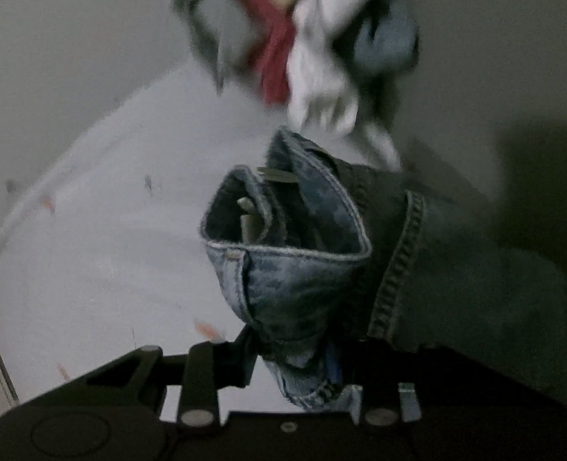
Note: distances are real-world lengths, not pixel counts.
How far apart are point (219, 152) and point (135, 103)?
236 mm

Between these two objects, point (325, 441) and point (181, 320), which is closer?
point (325, 441)

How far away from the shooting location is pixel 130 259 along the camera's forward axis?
502 mm

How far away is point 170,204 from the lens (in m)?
0.47

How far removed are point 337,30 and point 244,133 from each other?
23.7cm

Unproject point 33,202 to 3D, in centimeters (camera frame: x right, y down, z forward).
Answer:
(-65.4, -8.4, 62.4)

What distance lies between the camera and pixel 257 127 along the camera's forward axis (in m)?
0.44

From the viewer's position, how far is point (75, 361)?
0.59 metres

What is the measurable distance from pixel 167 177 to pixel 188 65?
0.714 feet

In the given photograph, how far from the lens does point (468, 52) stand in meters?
0.15

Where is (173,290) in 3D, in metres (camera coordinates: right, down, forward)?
(-0.177, 0.094, 0.472)

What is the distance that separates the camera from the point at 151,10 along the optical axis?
415 mm

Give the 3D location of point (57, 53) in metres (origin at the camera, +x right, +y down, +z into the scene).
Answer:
(-0.415, -0.332, 0.392)

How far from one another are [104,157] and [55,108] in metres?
0.19

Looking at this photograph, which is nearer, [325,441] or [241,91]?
[325,441]

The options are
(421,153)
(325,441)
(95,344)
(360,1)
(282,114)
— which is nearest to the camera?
(325,441)

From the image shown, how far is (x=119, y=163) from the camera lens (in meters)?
0.52

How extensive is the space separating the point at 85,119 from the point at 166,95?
0.25 meters

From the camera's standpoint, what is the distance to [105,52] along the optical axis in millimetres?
452

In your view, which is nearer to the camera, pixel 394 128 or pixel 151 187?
pixel 394 128

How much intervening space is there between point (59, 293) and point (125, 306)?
251mm

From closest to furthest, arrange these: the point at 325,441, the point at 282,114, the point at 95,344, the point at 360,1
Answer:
the point at 325,441, the point at 360,1, the point at 282,114, the point at 95,344

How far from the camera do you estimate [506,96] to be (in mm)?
148
